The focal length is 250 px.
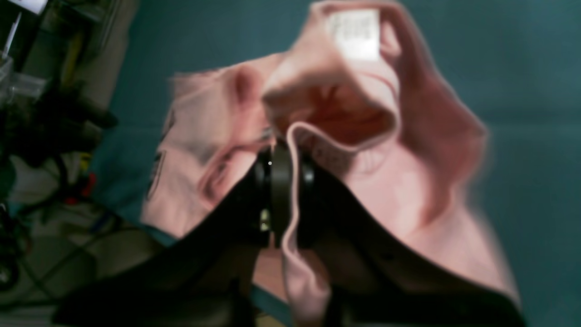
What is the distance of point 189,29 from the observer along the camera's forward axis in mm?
435

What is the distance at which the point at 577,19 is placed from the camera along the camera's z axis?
0.463 feet

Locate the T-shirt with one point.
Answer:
[408,172]

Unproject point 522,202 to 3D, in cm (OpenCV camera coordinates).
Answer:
(13.0, 2.2, 13.9)

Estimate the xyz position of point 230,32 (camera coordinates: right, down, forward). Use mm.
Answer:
(-88, -190, 358)

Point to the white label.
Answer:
(354,33)

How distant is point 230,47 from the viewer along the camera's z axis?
35.2cm

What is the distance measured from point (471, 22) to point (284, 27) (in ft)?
0.614

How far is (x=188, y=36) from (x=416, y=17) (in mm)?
380

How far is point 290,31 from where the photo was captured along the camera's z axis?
28.1 centimetres

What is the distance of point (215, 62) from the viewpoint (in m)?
0.367

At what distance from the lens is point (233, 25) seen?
35.7 centimetres

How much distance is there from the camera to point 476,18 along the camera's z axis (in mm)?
172

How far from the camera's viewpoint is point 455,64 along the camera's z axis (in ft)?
0.569
